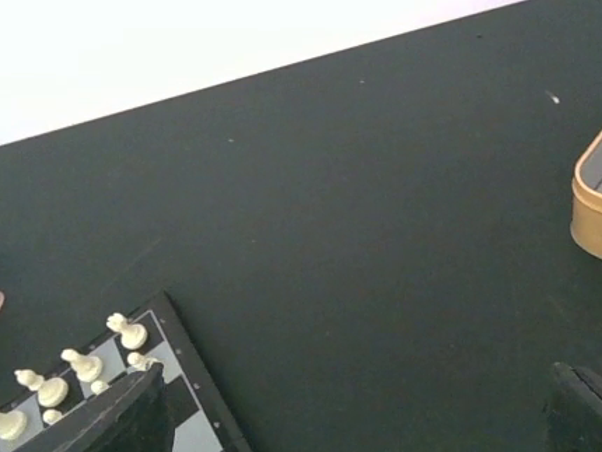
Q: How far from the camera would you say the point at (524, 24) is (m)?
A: 0.486 m
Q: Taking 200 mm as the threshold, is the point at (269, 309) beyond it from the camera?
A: Yes
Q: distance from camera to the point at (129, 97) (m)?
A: 0.642 m
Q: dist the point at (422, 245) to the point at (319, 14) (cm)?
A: 29.5 cm
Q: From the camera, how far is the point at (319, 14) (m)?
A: 0.552 m
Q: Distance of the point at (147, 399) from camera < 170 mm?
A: Yes
